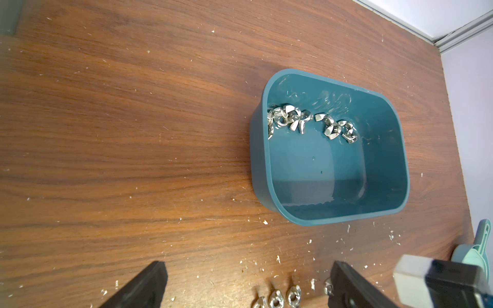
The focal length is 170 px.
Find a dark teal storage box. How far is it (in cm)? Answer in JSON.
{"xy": [324, 181], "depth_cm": 28.0}
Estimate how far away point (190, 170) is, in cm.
20.5
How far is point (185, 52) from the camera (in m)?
0.222
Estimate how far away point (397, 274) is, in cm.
14.0
